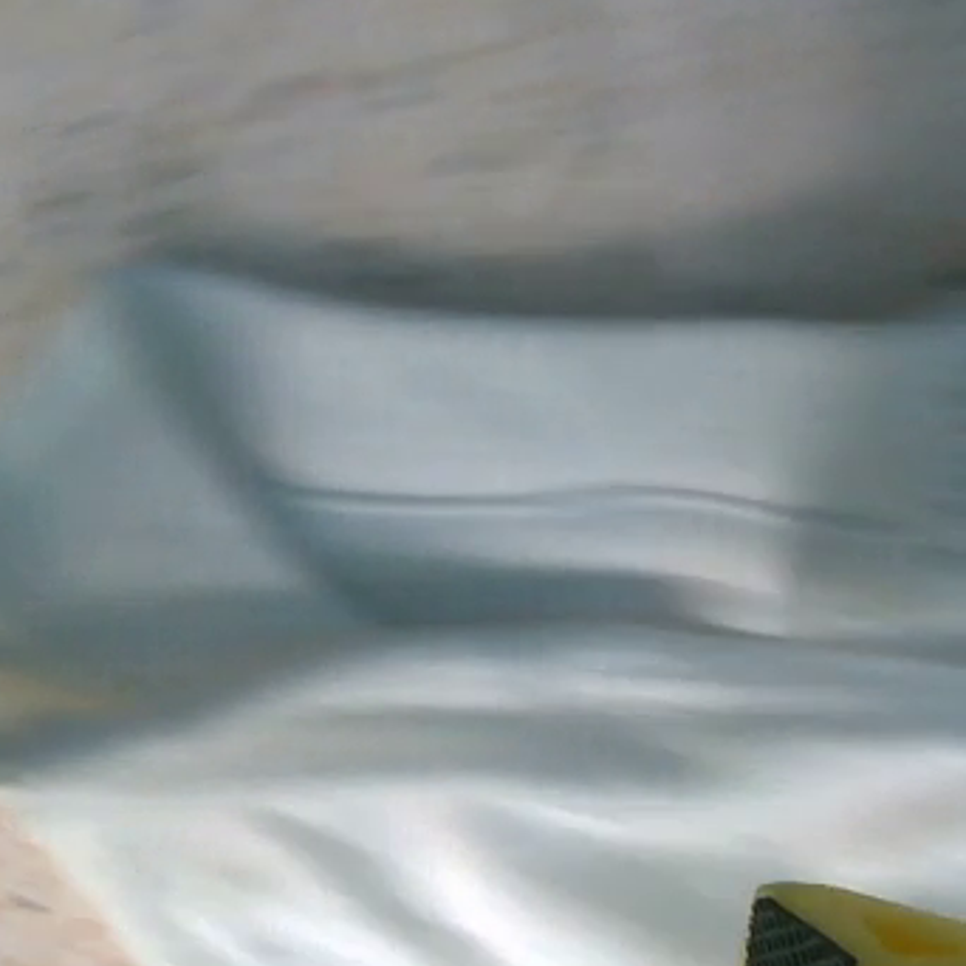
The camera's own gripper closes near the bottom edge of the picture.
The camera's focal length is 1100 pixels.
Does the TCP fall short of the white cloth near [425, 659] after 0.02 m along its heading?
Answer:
Yes.
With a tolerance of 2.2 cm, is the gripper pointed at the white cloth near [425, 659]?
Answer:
Yes.
